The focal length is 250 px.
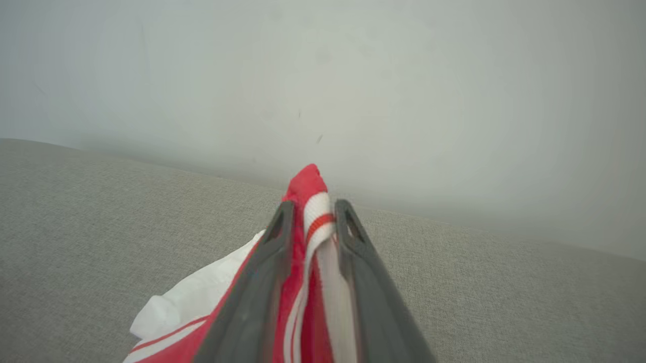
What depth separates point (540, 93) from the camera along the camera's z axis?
0.285 meters

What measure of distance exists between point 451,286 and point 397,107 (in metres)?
0.241

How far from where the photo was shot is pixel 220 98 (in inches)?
15.37

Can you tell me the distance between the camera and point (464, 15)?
0.258 m

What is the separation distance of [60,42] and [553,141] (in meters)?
0.768

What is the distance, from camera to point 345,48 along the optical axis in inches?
12.05

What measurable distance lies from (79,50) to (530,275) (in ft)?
2.241

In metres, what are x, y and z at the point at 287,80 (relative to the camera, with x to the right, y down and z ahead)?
(-0.049, -0.168, 0.348)

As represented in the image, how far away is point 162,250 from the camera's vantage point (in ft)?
0.709

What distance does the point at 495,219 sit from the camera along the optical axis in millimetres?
411

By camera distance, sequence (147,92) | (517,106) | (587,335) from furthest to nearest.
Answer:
(147,92) → (517,106) → (587,335)

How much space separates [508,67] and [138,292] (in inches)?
16.89

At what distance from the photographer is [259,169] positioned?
46.4 cm

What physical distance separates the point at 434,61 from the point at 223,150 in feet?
1.190

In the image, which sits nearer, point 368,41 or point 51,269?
point 51,269

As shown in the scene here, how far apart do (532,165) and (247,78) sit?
0.424 metres

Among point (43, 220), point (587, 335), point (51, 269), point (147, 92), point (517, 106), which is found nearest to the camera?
point (587, 335)

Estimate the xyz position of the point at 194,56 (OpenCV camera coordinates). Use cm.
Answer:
(-18.6, -20.9, 35.7)

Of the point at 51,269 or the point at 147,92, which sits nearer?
the point at 51,269

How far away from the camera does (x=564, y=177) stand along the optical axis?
339 millimetres

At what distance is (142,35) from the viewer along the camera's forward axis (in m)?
0.352

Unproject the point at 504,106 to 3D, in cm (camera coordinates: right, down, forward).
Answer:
(22.7, -11.7, 30.3)

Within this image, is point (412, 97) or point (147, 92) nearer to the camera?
point (412, 97)
